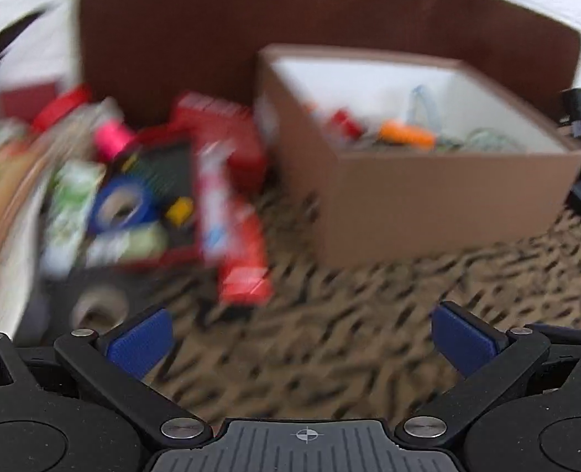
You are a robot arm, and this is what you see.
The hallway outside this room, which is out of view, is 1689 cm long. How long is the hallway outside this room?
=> The hallway is 1689 cm long.
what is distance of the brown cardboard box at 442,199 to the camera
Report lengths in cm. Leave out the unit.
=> 32.8
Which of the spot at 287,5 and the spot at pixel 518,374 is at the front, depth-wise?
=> spot at pixel 518,374
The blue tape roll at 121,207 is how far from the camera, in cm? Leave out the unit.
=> 31.5
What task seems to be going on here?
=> Probably sorting or packing assorted items
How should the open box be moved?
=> Keep it upright so nothing spills
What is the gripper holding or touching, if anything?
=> Nothing; its jaws are open and empty
